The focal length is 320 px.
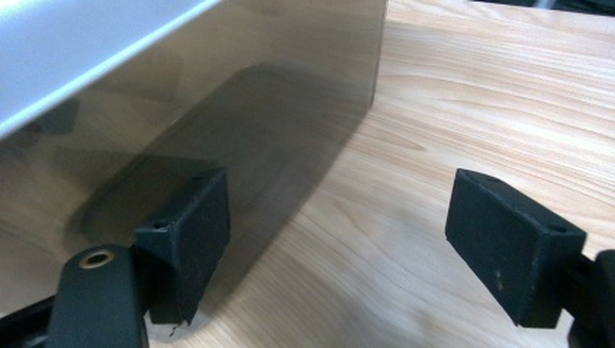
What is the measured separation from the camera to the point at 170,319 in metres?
0.069

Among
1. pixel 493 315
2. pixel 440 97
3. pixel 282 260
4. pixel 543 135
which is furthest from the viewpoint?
pixel 440 97

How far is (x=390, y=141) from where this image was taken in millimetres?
192

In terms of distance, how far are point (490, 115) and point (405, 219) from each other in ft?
0.310

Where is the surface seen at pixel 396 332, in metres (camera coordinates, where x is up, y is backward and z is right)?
(-0.064, -0.127, 0.036)

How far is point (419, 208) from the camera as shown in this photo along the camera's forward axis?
16.0 centimetres

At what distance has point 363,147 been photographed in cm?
19.2

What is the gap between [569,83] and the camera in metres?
0.201

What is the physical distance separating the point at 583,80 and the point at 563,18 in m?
0.081

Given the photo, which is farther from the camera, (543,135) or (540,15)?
(540,15)

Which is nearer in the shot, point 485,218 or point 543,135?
point 485,218

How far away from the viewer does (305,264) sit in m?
0.150

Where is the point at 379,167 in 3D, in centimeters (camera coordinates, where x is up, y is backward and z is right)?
(0.4, -18.0, 4.1)

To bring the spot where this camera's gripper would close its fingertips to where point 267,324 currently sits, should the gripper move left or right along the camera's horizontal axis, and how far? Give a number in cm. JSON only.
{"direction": "left", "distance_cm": 2.6}

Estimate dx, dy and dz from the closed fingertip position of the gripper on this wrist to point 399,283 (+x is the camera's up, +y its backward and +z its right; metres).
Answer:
(-0.042, -0.026, 0.032)

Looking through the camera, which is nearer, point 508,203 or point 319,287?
point 508,203

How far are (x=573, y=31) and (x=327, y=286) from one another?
0.866ft

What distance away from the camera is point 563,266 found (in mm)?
66

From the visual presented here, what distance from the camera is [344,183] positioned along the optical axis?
177 millimetres

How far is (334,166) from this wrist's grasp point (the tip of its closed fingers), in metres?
0.075

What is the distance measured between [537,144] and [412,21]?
16.1 centimetres

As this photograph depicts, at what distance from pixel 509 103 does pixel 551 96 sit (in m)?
0.026

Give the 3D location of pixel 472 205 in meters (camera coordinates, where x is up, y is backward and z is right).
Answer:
(-0.009, -0.089, 0.047)

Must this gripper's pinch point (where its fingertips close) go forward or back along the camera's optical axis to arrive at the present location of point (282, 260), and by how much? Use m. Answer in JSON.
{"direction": "forward", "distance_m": 0.041}

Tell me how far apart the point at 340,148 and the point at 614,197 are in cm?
13.6

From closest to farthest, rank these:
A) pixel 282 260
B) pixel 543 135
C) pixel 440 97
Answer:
pixel 282 260, pixel 543 135, pixel 440 97

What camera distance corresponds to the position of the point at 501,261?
77 mm
